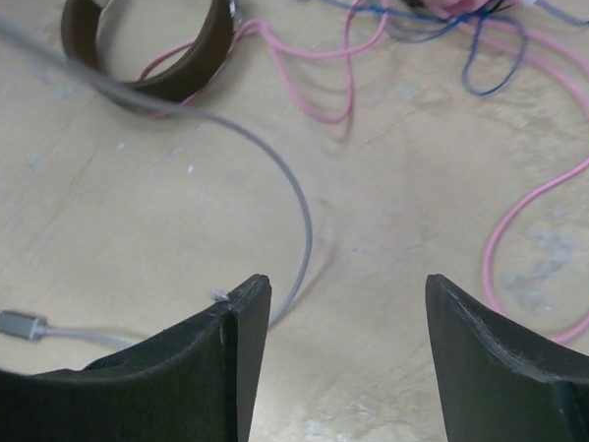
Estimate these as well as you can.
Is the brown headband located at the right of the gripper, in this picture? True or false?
False
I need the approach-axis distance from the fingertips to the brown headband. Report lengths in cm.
Roughly 22.4 cm
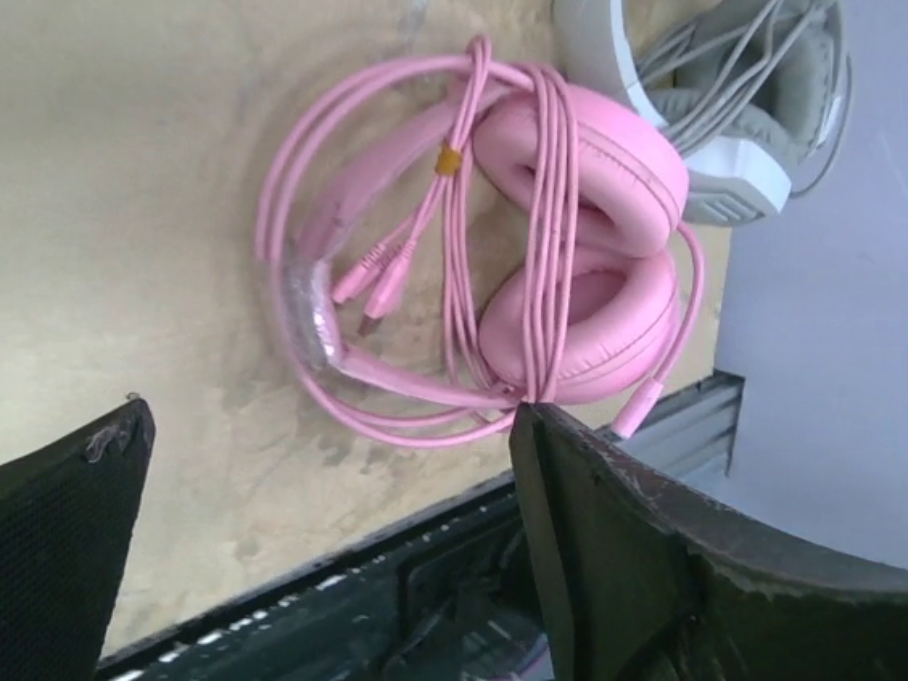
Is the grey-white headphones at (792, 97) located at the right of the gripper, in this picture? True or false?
True
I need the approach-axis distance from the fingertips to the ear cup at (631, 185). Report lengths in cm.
Roughly 15.4 cm
